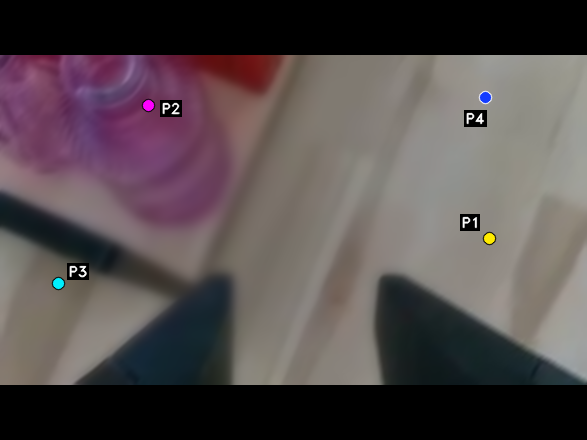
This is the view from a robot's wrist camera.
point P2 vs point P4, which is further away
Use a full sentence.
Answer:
For point P2 versus point P4, the deeper object is point P4.
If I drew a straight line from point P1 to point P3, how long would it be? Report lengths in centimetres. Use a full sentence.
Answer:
The straight-line distance between point P1 and point P3 is 24.9 centimetres.
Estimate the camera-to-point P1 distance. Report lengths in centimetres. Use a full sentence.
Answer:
Seen from the camera, point P1 lies at a depth of 38.0 centimetres.
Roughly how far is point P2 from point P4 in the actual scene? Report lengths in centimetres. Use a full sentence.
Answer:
The straight-line distance between point P2 and point P4 is 23.2 centimetres.
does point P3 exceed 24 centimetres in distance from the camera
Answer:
yep
